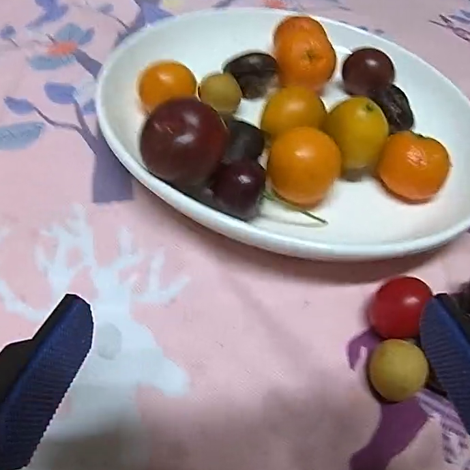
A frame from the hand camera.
<question>If the red cherry tomato at pixel (395, 307) is nudged a bit to the right in the camera view, does the horizontal gap between it and the dark plum at pixel (183, 138) shrink?</question>
<answer>no</answer>
<question>In standard pixel coordinates, does the dark plum at pixel (183, 138) have a smaller x-coordinate than the red cherry tomato at pixel (395, 307)?</question>
<answer>yes</answer>
<question>Swinging the camera left or right would put the white plate at pixel (372, 224) farther from the centre of view. Which is it?</question>
<answer>left</answer>
